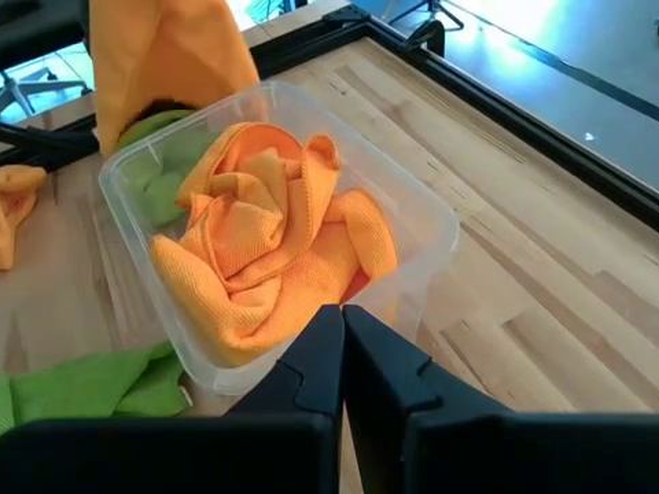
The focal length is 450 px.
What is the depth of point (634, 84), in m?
1.848
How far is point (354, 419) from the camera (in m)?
0.088
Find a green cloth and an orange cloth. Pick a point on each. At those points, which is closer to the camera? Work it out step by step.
Green cloth: pixel (120, 383), depth ~ 37.2 cm
Orange cloth: pixel (284, 246), depth ~ 31.7 cm
Comparison: 31.7 < 37.2
Answer: orange cloth
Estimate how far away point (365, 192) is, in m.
0.336
